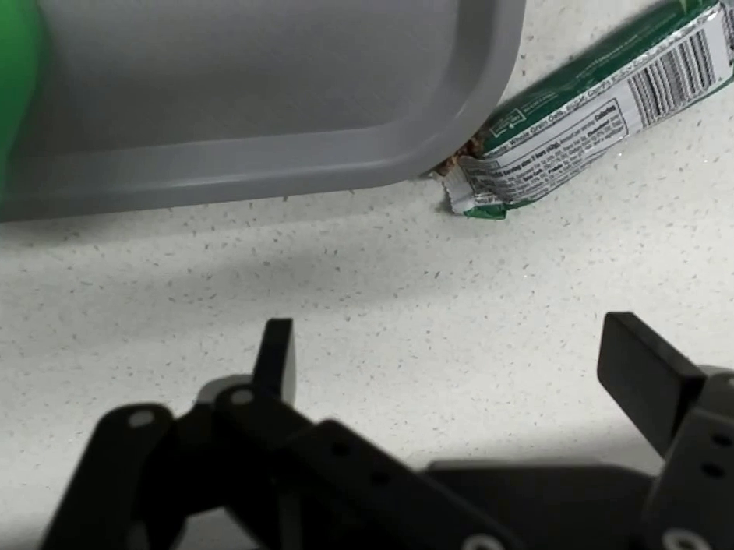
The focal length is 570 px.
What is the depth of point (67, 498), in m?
0.086
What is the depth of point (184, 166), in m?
0.230
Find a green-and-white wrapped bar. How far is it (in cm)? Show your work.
Pixel: (593, 117)
Opposite edges: (571, 60), (621, 141)
Size in the image = sqrt((621 - 571)**2 + (141 - 60)**2) = 95 px
Real size ~ 3.9 cm
Distance from the camera = focal length * real size / size in the image = 570 * 3.9 / 95 = 23.4 cm
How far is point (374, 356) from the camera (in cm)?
32.5
